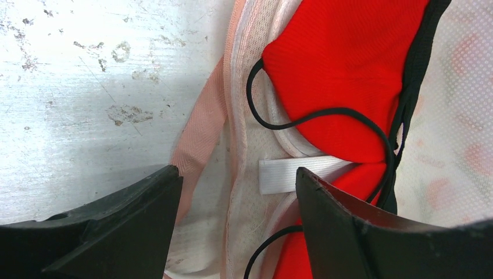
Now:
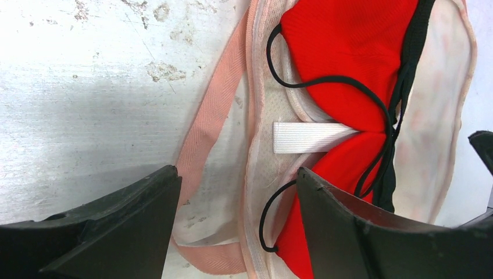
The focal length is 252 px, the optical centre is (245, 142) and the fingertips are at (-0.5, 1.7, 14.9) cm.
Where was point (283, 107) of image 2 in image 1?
[269, 144]
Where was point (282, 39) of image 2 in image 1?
[265, 74]
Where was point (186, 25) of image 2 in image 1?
[150, 63]
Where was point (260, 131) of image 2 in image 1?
[243, 173]
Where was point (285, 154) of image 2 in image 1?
[273, 194]
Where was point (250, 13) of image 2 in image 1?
[227, 44]
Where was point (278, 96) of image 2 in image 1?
[262, 133]
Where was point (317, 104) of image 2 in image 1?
[308, 139]
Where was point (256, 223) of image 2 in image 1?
[240, 273]
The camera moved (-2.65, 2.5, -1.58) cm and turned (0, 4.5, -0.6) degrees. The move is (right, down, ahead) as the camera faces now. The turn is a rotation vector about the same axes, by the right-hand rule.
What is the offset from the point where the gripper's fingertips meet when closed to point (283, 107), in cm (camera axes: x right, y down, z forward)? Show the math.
Match in image 1: (269, 144)
Lens distortion: small
With the camera's turn undone = (269, 144) rotated by (0, -4.5, 0.6) degrees = (249, 144)
Disparity in y = 144 - 107 = 37 px
Pixels from centre = 144 - 142 = 2 px
Depth = (focal length * move down - pixels from centre * move ahead) / disparity = (252 * 2.5 - 2 * (-1.58)) / 37 = (630 - (-3.16)) / 37 = 633.16 / 37 = 17.1 cm
Right of the camera = (x - centre x) * depth / focal length = (283 - 245) * 17.1 / 252 = 2.6 cm
Down from the camera = (y - centre y) * depth / focal length = (107 - 142) * 17.1 / 252 = -2.4 cm
Offset = (right, down, depth) - fingertips = (2.6, -2.4, 17.1) - (-0.5, 1.7, 14.9) = (3.1, -4.1, 2.2) cm
Would the fingertips close on that exact spot? no
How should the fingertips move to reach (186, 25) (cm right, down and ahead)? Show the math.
Match in image 1: (150, 63)
Lens distortion: small
With the camera's turn undone = (150, 63) rotated by (0, -4.5, 0.6) degrees = (128, 59)
Disparity in x = 128 - 186 = -58 px
Pixels from centre = 128 - 245 = -117 px
Depth = (focal length * move right - pixels from centre * move ahead) / disparity = (252 * (-2.65) - (-117) * (-1.58)) / (-58) = (-667.8 - 184.86) / (-58) = -852.66 / (-58) = 14.7 cm
Right of the camera = (x - centre x) * depth / focal length = (186 - 245) * 14.7 / 252 = -3.4 cm
Down from the camera = (y - centre y) * depth / focal length = (25 - 142) * 14.7 / 252 = -6.8 cm
Offset = (right, down, depth) - fingertips = (-3.4, -6.8, 14.7) - (-0.5, 1.7, 14.9) = (-2.9, -8.5, -0.2) cm
Would the fingertips close on that exact spot? no
